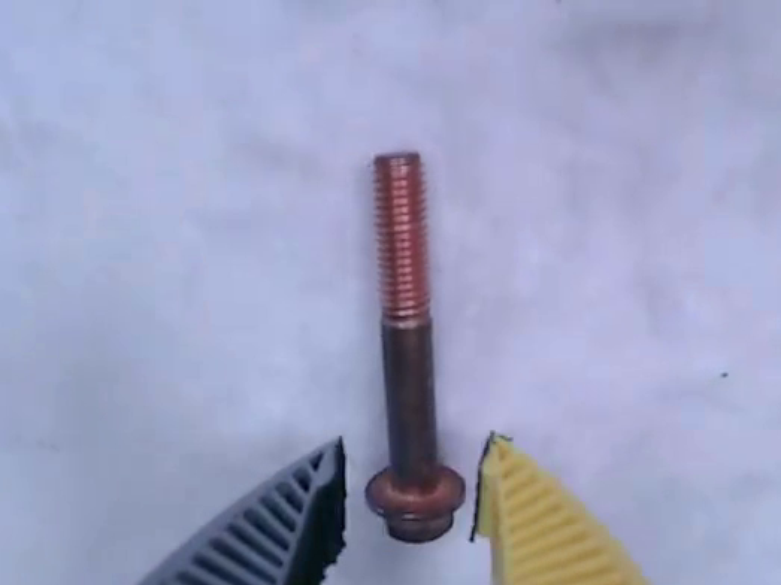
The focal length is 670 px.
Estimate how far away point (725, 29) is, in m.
0.11
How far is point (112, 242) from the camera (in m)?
0.13
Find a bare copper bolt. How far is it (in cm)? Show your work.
Position in the image: (408, 343)
Edge pixels: (415, 152), (415, 542)
Size in the image = 542 − 152 = 390 px
Actual size ≈ 7.8 cm
Depth = focal length × actual size ÷ size in the image = 670 × 7.8 ÷ 390 = 13.4 cm
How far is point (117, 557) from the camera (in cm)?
16.3
